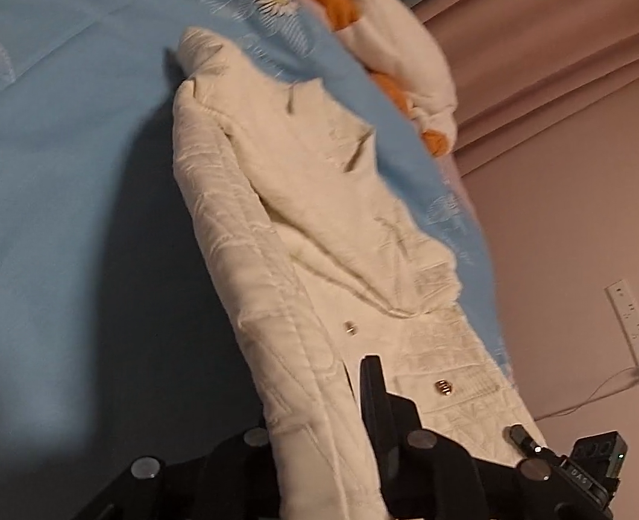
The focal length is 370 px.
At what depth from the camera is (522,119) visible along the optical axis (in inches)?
58.65

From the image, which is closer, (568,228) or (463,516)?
(463,516)

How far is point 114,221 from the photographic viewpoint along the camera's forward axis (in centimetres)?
20.9

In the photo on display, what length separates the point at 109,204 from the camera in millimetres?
210

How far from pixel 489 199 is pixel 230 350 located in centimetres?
166.6

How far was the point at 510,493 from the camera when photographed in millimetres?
60

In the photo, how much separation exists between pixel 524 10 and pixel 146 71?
1.48 meters

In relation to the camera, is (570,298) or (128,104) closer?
(128,104)

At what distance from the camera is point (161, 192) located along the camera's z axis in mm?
252

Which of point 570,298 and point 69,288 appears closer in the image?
point 69,288

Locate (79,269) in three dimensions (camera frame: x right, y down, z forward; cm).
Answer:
(-13.5, 0.4, 17.6)

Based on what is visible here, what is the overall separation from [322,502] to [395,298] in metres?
0.39

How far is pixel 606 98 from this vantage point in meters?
1.34

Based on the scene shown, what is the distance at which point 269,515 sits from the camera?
68 millimetres

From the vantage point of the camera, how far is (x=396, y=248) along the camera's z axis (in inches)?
18.88

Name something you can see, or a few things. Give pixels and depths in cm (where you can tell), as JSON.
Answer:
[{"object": "blue floral bed", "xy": [14, 181]}, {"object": "cream jacket", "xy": [310, 266], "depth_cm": 34.8}]

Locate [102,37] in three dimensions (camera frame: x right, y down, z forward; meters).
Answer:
(-0.205, -0.207, 0.255)

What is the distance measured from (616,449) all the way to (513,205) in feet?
4.73
